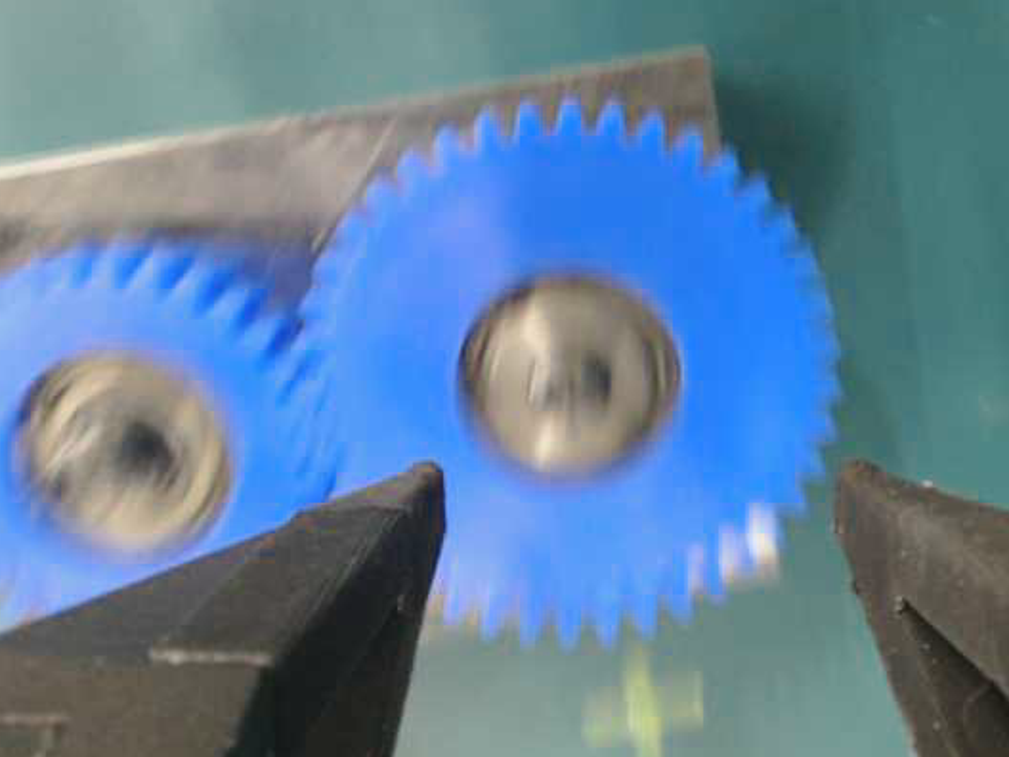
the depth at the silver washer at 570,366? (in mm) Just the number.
181

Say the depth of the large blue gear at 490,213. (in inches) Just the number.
7.2

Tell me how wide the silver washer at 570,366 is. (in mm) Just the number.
30

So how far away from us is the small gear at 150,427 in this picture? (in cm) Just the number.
18.7

